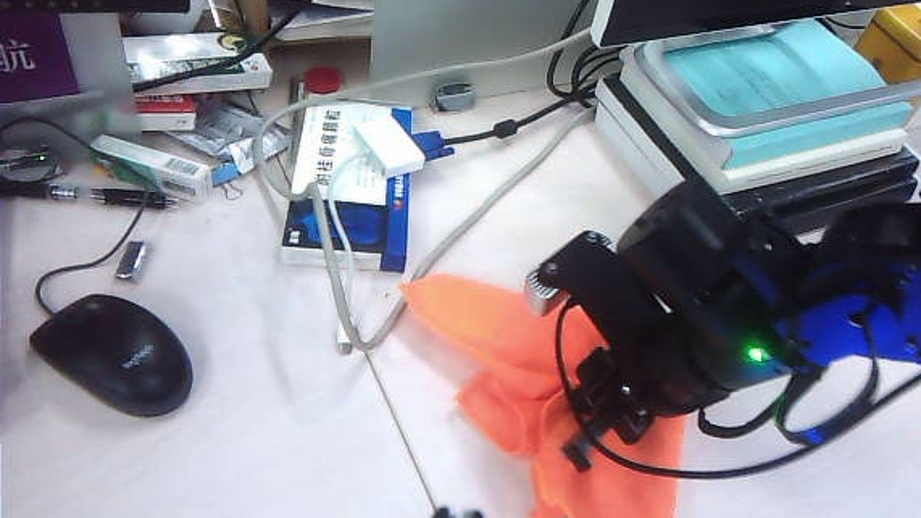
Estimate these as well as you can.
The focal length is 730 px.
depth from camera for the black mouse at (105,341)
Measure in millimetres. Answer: 470
